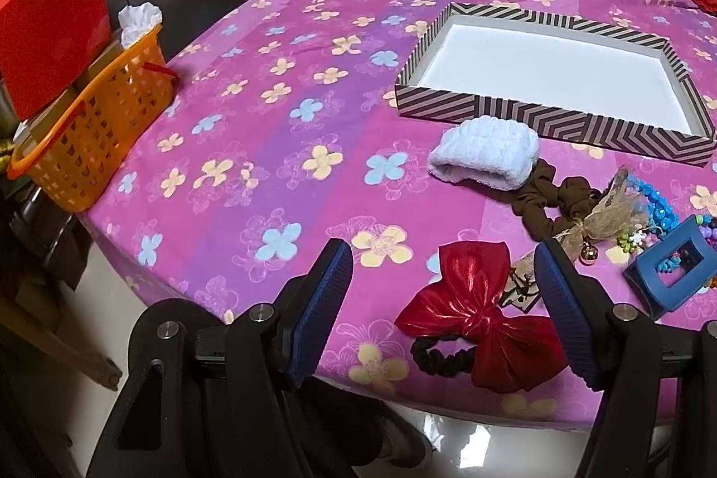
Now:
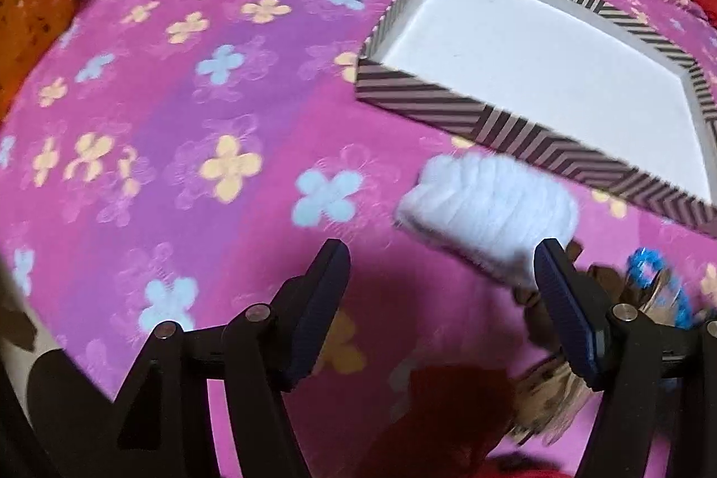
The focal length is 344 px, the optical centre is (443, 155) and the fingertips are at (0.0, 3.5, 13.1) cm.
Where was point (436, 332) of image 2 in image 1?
[459, 234]
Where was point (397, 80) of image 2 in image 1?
[420, 94]
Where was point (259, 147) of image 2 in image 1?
[340, 149]
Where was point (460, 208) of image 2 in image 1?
[457, 146]
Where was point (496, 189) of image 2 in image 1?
[477, 132]
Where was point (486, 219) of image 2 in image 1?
[472, 147]
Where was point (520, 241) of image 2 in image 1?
[493, 153]
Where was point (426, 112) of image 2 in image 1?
[443, 112]
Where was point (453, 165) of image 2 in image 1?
[455, 129]
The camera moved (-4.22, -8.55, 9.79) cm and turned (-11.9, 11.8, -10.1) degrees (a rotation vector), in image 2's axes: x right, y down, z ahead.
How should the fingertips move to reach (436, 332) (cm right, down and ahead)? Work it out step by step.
Match in image 1: (459, 234)
Lens distortion: too large to triangulate
Depth ~ 15.5 cm
Right of the camera ~ -0.3 cm
Down from the camera ~ 8.8 cm
Offset = (right, down, depth) - fingertips = (-0.3, 8.8, 15.5) - (0.0, 3.5, 13.1) = (-0.3, 5.3, 2.4) cm
Would closing now pinch that exact spot? no
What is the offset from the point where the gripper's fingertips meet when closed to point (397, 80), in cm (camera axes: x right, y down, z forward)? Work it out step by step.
Match in image 1: (420, 94)
Lens distortion: small
With the camera's turn undone = (420, 94) rotated by (11.9, -11.8, 10.1) degrees = (362, 3)
Disparity in y = 3 - 80 = -77 px
Pixels from centre = 3 - 155 = -152 px
Depth = (focal length * move down - pixels from centre * move ahead) / disparity = (344 * (-8.55) - (-152) * 9.79) / (-77) = (-2941.2 - (-1488.08)) / (-77) = -1453.12 / (-77) = 18.9 cm
Right of the camera = (x - centre x) * depth / focal length = (397 - 443) * 18.9 / 344 = -2.5 cm
Down from the camera = (y - centre y) * depth / focal length = (80 - 155) * 18.9 / 344 = -4.1 cm
Offset = (right, down, depth) - fingertips = (-2.5, -4.1, 18.9) - (0.0, 3.5, 13.1) = (-2.5, -7.6, 5.8) cm
Would closing now pinch that exact spot? no
